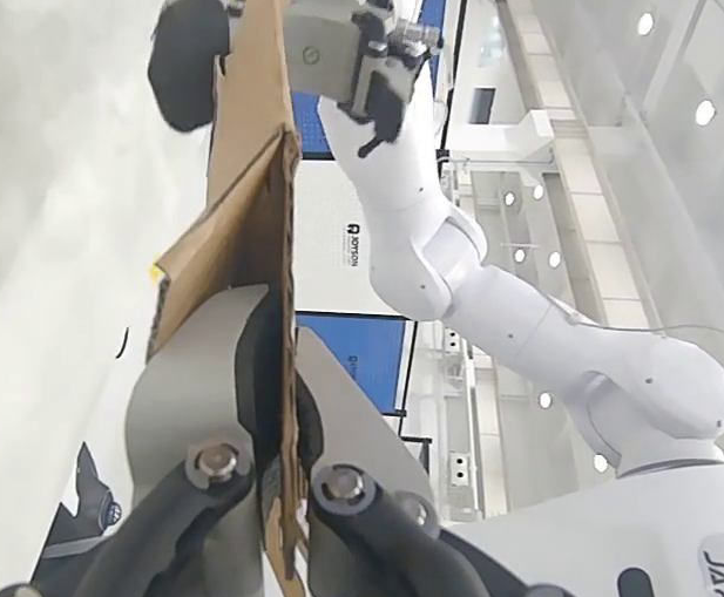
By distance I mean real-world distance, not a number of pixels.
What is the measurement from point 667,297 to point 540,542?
5663 mm

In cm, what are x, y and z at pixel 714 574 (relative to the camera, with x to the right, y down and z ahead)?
(24.1, 18.8, 39.2)

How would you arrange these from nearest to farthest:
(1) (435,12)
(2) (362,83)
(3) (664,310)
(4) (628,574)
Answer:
(2) (362,83) < (4) (628,574) < (1) (435,12) < (3) (664,310)

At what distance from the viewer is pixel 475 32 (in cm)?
671.6

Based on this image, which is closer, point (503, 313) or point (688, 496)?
point (688, 496)

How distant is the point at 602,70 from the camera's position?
6.257m

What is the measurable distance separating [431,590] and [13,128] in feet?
1.020

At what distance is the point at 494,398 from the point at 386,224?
5510mm

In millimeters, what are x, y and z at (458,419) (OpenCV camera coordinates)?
(944, 1195, 5640)

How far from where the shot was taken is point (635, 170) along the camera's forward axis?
585.2 cm

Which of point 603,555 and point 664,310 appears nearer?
point 603,555

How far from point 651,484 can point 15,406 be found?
48.1 cm

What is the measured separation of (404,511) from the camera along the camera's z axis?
8.4 centimetres

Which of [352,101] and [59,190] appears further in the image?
[59,190]

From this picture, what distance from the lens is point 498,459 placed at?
5.467m

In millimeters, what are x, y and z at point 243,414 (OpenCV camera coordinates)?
(-22, 21, 100)

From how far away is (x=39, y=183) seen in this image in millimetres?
307

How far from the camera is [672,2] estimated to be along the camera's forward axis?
540.9cm

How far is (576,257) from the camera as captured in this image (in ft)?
20.071

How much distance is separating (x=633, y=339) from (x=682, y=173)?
5558 millimetres

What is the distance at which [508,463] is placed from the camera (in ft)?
17.752

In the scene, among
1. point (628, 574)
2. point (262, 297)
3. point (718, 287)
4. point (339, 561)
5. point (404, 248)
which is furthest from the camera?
point (718, 287)
